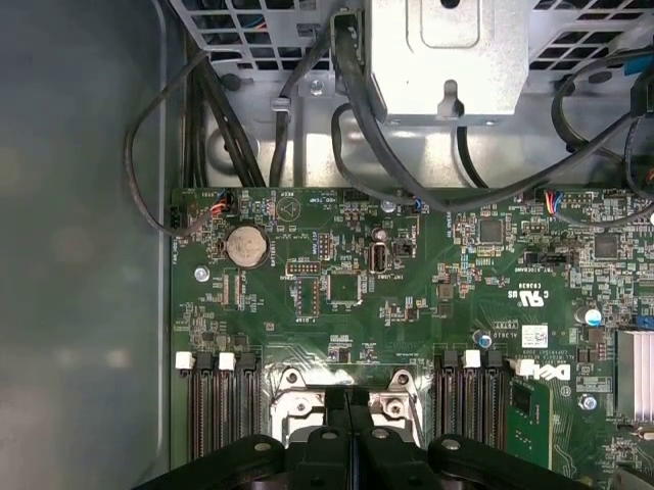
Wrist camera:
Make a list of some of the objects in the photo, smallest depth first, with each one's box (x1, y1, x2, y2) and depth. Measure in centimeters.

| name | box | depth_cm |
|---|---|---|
| black cable | [335, 30, 633, 212] | 13.5 |
| black cable | [269, 29, 331, 187] | 17.9 |
| silver heat sink | [617, 332, 654, 423] | 19.0 |
| black cable | [551, 47, 653, 162] | 19.0 |
| blue silver capacitor | [472, 330, 493, 349] | 19.5 |
| black cable | [554, 118, 654, 229] | 19.7 |
| black memory slot | [481, 368, 507, 449] | 19.9 |
| black memory slot | [461, 369, 483, 441] | 20.0 |
| black memory slot | [441, 368, 459, 434] | 20.0 |
| green motherboard | [171, 189, 654, 488] | 20.3 |
| black memory slot | [220, 372, 235, 447] | 20.3 |
| black cable | [456, 127, 488, 188] | 20.7 |
| black cable | [198, 59, 266, 187] | 21.3 |
| black cable | [200, 77, 253, 187] | 21.6 |
| black cable | [182, 74, 194, 188] | 22.1 |
| black cable | [191, 74, 208, 188] | 22.2 |

